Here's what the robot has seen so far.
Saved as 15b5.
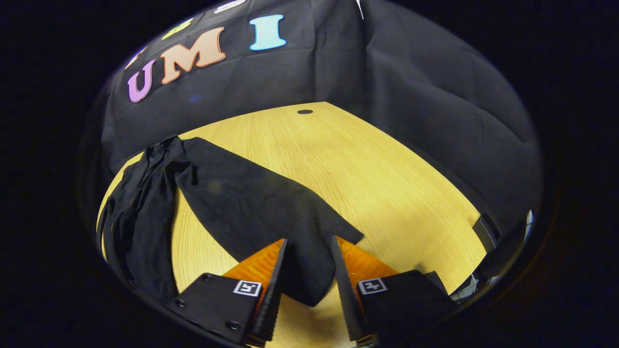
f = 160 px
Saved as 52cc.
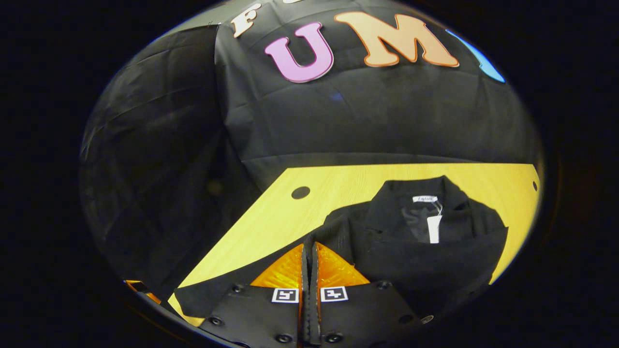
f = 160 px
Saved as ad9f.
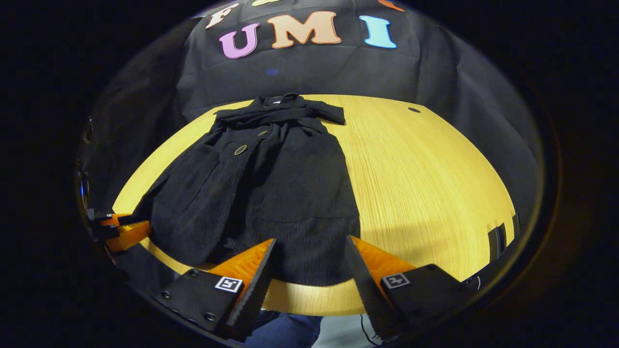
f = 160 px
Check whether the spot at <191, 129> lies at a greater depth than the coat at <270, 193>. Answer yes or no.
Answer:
Yes
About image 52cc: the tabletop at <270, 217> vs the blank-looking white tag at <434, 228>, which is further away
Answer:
tabletop
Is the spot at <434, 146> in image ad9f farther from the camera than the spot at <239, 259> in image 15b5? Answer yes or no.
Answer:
Yes
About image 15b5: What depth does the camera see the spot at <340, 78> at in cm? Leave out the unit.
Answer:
57.6
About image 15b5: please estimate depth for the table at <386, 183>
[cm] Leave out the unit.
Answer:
22.0
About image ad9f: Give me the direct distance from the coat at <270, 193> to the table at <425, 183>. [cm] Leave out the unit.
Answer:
23.0
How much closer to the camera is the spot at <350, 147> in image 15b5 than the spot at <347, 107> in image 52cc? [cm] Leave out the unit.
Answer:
19.9
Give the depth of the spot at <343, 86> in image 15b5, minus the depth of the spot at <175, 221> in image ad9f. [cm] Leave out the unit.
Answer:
45.1
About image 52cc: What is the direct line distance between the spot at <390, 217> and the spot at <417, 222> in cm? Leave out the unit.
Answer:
5.5
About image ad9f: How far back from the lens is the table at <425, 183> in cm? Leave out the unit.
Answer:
19.8
